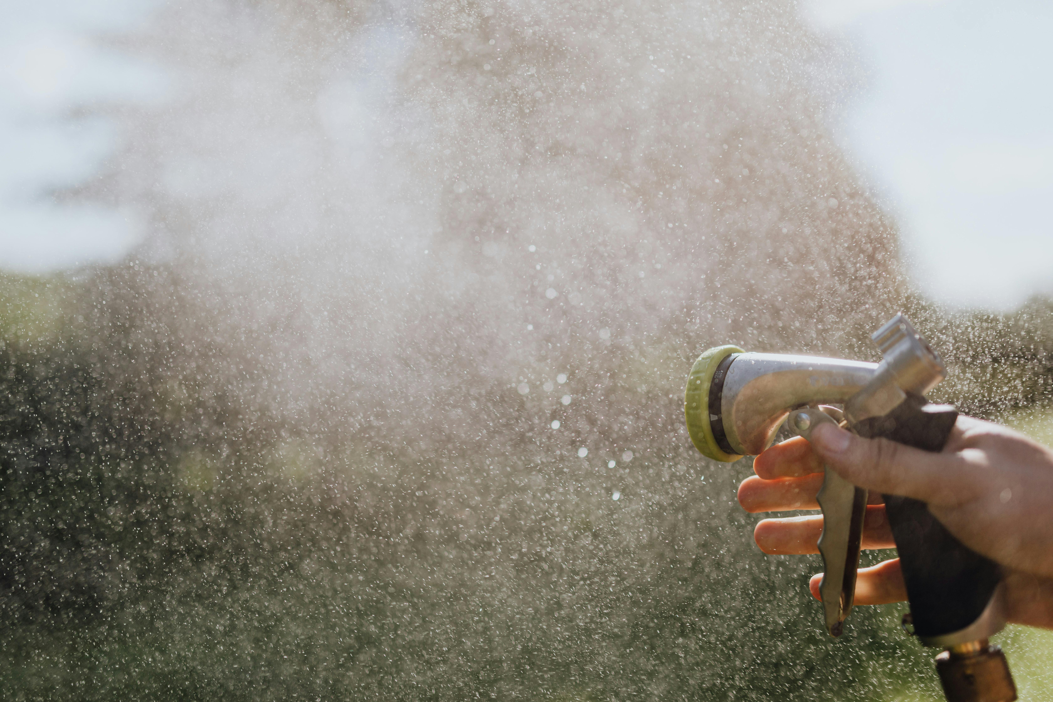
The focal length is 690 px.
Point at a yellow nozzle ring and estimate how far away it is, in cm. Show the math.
Location: (702, 402)
Edges: (703, 455), (709, 349)
Size in the image = √((709 − 703)² + (455 − 349)²) = 106 px
True size ≈ 5.2 cm
Depth = focal length × true size / size in the image = 690 × 5.2 / 106 = 33.8 cm
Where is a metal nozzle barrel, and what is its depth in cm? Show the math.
Location: (759, 396)
Edges: (686, 417), (875, 364)
Size in the image = √((875 − 686)² + (417 − 364)²) = 196 px
True size ≈ 9.5 cm
Depth = focal length × true size / size in the image = 690 × 9.5 / 196 = 33.4 cm
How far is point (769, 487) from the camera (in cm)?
42.1
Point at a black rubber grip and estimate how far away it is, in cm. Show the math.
Location: (927, 539)
Edges: (904, 402), (954, 629)
Size in the image = √((954 − 904)² + (629 − 402)²) = 232 px
True size ≈ 10.0 cm
Depth = focal length × true size / size in the image = 690 × 10.0 / 232 = 29.7 cm
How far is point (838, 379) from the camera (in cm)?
31.0
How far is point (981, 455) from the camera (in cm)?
29.0
